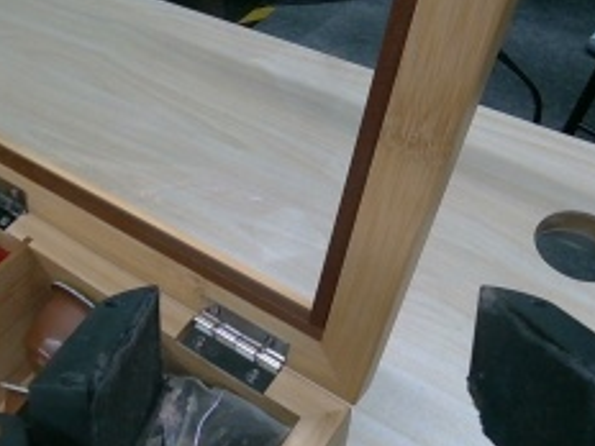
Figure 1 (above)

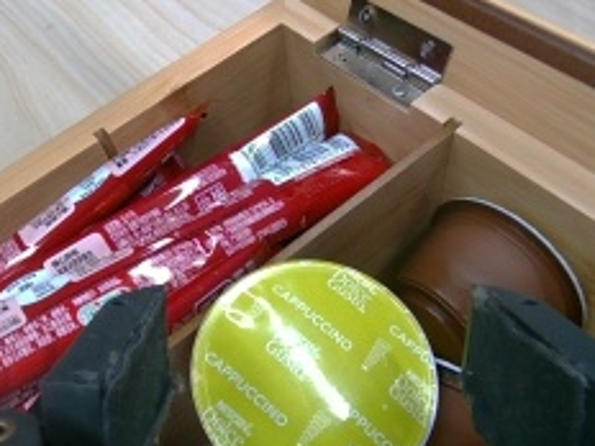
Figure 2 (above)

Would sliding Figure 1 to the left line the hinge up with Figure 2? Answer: No
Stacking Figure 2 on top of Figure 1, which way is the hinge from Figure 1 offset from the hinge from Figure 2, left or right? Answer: Left
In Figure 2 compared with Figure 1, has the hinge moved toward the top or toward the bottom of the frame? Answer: Toward the top
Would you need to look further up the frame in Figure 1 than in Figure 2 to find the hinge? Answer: No
